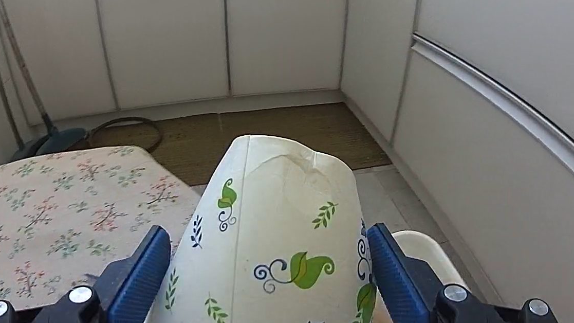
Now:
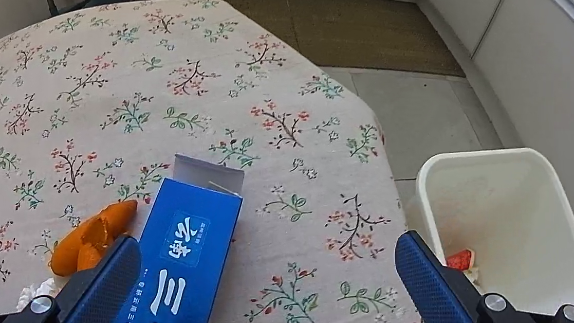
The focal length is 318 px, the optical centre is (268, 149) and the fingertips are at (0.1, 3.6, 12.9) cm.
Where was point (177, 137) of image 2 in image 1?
[95, 261]
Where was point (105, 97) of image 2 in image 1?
[49, 232]
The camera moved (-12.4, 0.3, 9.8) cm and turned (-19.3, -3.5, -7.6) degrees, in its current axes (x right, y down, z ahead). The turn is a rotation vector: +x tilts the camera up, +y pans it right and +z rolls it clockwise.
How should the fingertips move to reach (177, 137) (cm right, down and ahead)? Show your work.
Same point in image 1: (95, 261)
Lens distortion: too large to triangulate
Depth by eye ≈ 27.9 cm
Right of the camera ≈ -8.2 cm
Down from the camera ≈ -1.1 cm
Offset = (right, down, depth) − fingertips = (-8.2, -1.1, 27.9) − (0.1, 3.6, 12.9) = (-8.3, -4.7, 15.0) cm
Between the fingers? no
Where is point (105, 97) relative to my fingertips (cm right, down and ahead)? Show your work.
Same point in image 1: (49, 232)
Lens distortion: too large to triangulate
Depth by eye ≈ 29.6 cm
Right of the camera ≈ -16.9 cm
Down from the camera ≈ -5.4 cm
Offset = (right, down, depth) − fingertips = (-16.9, -5.4, 29.6) − (0.1, 3.6, 12.9) = (-17.0, -9.0, 16.7) cm
Between the fingers? no
